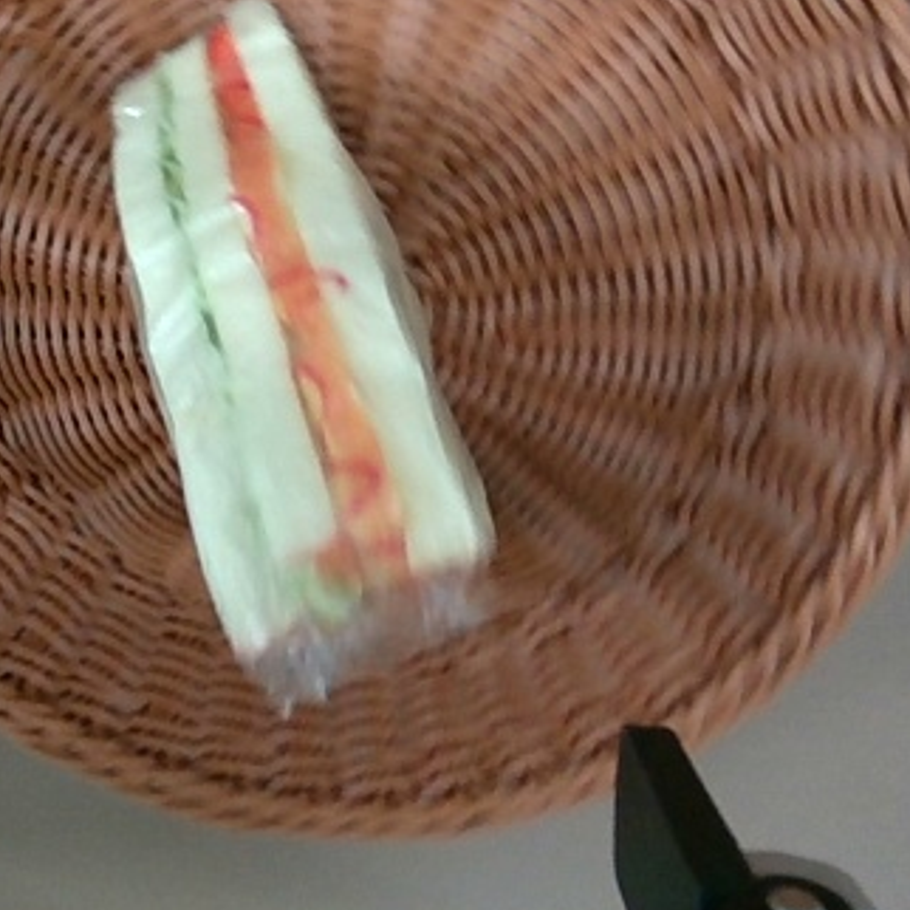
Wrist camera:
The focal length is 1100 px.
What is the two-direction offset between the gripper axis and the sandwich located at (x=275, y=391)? 0.7 cm to the left, 4.5 cm up
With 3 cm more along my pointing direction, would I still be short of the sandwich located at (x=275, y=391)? Yep
